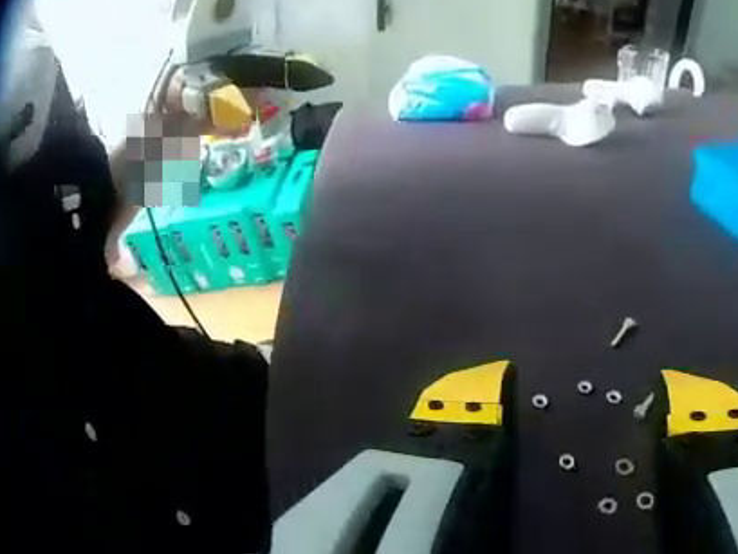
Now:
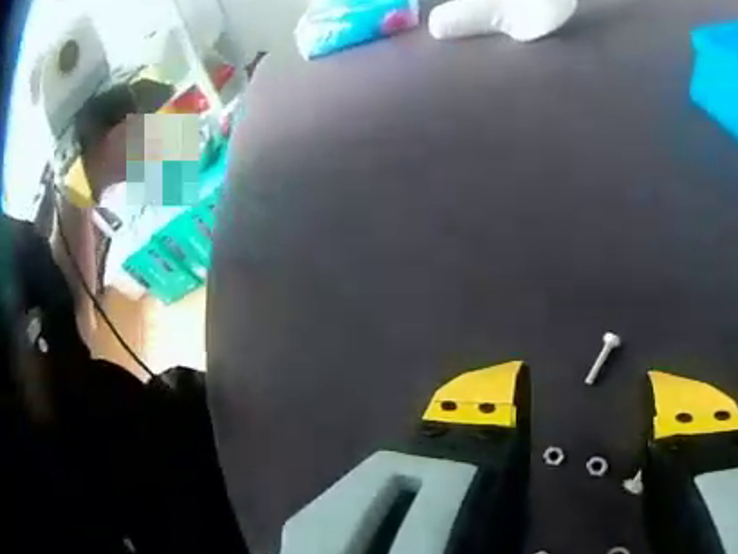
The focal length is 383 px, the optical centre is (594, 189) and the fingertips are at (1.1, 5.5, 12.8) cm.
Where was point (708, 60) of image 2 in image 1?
[705, 170]
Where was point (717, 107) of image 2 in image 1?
[708, 203]
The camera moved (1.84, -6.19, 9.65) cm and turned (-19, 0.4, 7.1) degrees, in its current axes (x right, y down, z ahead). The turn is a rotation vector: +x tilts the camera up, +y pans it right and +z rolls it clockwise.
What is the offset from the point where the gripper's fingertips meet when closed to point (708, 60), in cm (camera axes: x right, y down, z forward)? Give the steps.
In image 1: (705, 170)
Lens distortion: too large to triangulate
Estimated depth: about 24.0 cm
Right of the camera: about 7.7 cm
Down from the camera: about -8.7 cm
From the fingertips = (right, down, depth) - fingertips = (7.7, -8.7, 24.0) - (1.1, 5.5, 12.8) = (6.6, -14.2, 11.2) cm
Is that point where the fingertips would close? no
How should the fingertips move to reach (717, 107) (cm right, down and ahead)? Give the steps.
In image 1: (708, 203)
Lens distortion: too large to triangulate
Estimated depth: about 25.3 cm
Right of the camera: about 8.5 cm
Down from the camera: about -5.8 cm
From the fingertips = (right, down, depth) - fingertips = (8.5, -5.8, 25.3) - (1.1, 5.5, 12.8) = (7.4, -11.3, 12.5) cm
Is that point where the fingertips would close? no
